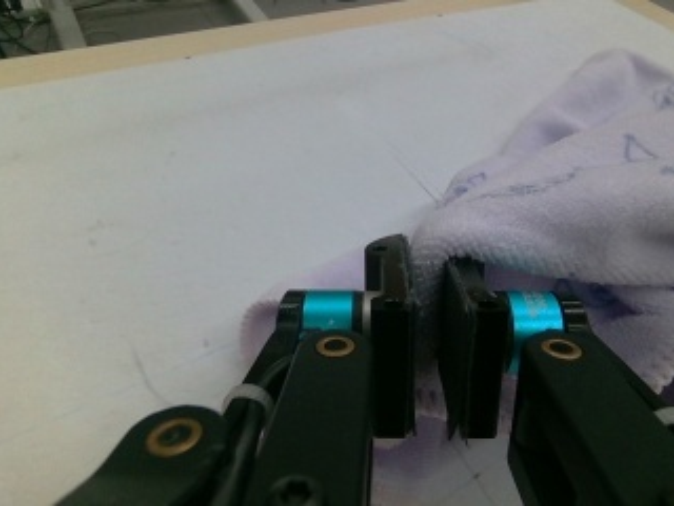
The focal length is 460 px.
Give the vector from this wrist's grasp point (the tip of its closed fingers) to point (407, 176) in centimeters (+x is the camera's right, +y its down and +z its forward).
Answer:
(1.8, -4.7, 12.3)

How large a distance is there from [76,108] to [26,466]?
18.9 centimetres

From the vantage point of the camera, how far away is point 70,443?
147 millimetres

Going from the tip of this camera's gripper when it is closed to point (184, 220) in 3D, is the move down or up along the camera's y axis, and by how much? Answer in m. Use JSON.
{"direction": "up", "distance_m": 0.022}

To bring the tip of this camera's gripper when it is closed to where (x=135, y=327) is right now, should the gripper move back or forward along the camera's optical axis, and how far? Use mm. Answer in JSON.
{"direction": "forward", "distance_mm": 62}

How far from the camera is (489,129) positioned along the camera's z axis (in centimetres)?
26.5

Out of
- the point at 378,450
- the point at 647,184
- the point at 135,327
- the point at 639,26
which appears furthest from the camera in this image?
the point at 639,26

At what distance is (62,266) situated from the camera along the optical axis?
190 millimetres

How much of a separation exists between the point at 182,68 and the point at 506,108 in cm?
20.4

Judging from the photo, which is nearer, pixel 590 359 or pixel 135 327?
pixel 590 359

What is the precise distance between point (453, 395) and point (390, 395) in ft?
0.043

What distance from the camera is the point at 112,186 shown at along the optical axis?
0.724 feet

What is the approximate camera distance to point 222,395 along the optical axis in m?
0.158

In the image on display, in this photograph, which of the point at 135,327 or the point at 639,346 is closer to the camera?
the point at 639,346

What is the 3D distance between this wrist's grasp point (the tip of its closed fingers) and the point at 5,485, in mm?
132

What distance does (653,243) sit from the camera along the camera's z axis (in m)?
0.101

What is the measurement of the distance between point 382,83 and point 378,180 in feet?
0.307

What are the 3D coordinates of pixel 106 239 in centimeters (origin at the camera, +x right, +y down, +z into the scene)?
(-9.6, -0.6, 20.0)

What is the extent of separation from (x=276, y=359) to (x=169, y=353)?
4.09 inches

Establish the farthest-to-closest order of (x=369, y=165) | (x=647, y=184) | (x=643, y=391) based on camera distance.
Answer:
(x=369, y=165) → (x=647, y=184) → (x=643, y=391)

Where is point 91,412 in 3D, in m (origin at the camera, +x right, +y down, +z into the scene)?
(-0.079, 0.051, 0.153)

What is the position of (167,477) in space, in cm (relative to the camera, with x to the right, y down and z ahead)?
(-1.8, 2.4, 5.1)

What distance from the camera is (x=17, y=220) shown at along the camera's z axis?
205 mm

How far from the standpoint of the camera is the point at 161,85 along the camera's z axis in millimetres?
277

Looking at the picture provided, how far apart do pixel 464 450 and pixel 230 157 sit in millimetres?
174

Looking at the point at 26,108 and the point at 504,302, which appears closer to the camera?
the point at 504,302

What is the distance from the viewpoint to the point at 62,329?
0.172m
